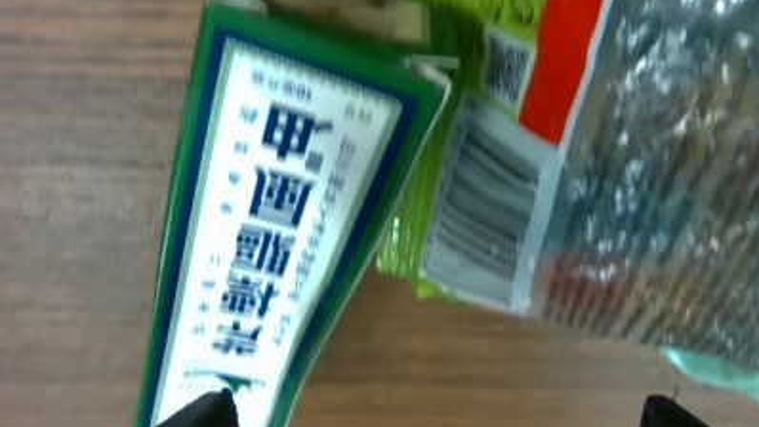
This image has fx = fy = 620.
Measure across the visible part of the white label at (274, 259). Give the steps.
True size ≈ 2.3 cm
Endpoints: (190, 229), (328, 279)
Size in the image = √((328 − 190)² + (279 − 229)²) = 147 px
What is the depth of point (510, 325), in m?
0.15
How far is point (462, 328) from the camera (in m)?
0.15
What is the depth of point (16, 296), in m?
0.13
